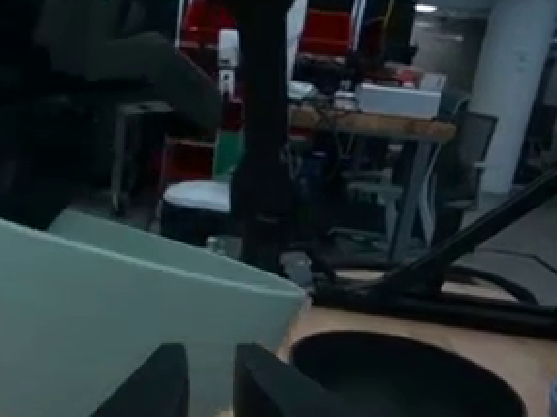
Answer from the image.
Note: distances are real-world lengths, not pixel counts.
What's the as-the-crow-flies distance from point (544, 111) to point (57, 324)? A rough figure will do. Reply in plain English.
Taking depth into account, point (544, 111) and point (57, 324) are 5.8 m apart.
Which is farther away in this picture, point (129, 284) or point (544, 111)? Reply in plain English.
Between point (544, 111) and point (129, 284), the one that lies farther from the camera is point (544, 111).
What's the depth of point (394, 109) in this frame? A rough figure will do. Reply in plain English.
The range from the camera to point (394, 109) is 2.4 m.
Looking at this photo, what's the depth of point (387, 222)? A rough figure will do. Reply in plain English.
Point (387, 222) sits 2.8 m from the camera.
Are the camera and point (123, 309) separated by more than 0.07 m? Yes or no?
yes
